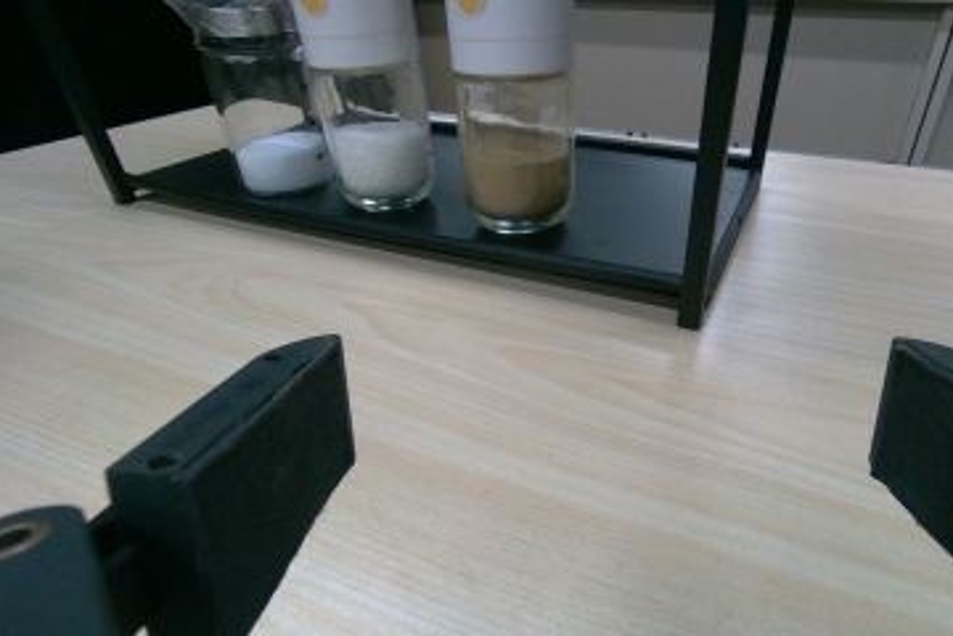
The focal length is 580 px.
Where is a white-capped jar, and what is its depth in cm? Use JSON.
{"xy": [509, 33], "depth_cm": 25.0}
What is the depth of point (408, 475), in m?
0.18
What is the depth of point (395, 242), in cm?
31.9
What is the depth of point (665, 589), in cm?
15.0
